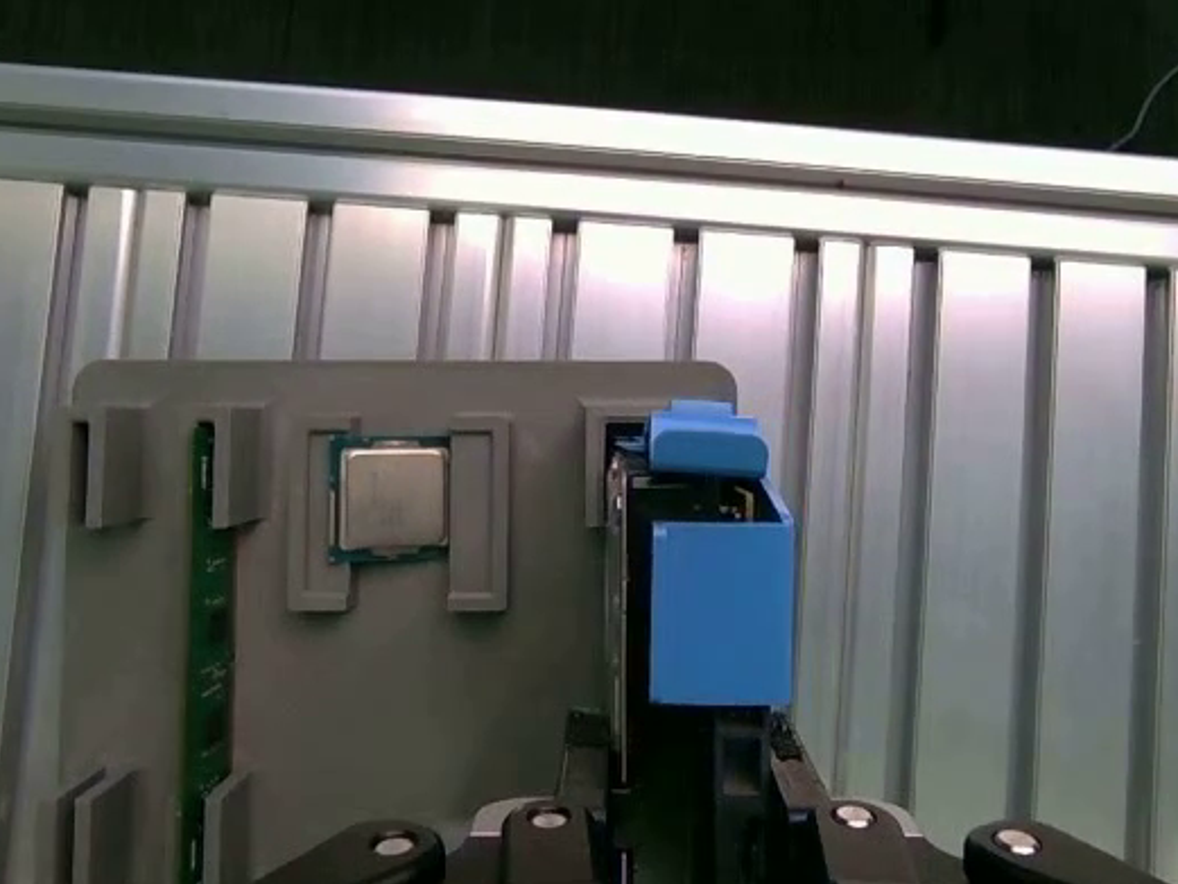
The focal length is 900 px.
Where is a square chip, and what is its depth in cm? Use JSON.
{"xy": [390, 498], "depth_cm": 26.3}
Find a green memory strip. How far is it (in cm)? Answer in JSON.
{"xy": [200, 672], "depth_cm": 25.1}
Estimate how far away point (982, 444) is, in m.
0.29
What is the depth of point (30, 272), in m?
0.28
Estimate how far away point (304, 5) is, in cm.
111.3
